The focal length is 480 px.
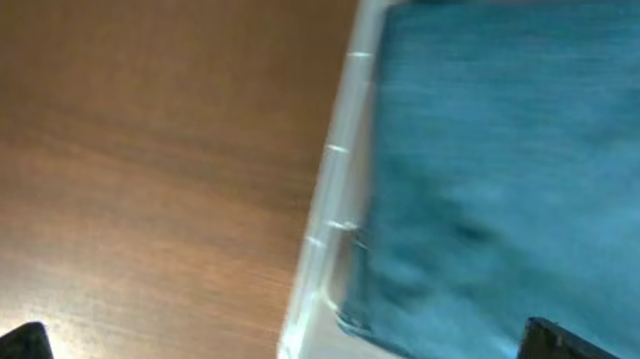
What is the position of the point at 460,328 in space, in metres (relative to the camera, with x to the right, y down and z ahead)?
(0.071, 0.076, 0.248)

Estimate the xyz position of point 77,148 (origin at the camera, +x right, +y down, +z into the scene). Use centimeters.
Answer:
(-20.8, -2.7, 39.7)

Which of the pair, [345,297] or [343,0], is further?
[343,0]

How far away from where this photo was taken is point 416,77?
0.257m

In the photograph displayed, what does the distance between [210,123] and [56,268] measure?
184mm

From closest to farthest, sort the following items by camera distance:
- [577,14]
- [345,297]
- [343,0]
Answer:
[577,14] < [345,297] < [343,0]

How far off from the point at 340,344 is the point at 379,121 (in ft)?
0.462

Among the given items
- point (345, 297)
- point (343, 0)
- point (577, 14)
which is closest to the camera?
point (577, 14)

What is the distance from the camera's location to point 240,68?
0.390 m

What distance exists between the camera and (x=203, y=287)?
0.393 metres

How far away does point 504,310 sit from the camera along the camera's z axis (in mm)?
256

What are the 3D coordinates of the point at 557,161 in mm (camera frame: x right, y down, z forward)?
(124, -9, 259)

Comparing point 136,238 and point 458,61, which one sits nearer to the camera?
point 458,61

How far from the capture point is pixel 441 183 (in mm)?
266

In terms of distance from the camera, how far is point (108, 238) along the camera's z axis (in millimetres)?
397

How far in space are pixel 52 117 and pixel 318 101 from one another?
229mm

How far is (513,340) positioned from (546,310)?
26mm

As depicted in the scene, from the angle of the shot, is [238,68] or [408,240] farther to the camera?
[238,68]

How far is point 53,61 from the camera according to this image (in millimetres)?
397

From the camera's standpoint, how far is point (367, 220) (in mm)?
278

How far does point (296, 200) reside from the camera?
0.389 m

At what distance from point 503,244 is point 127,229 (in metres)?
0.292
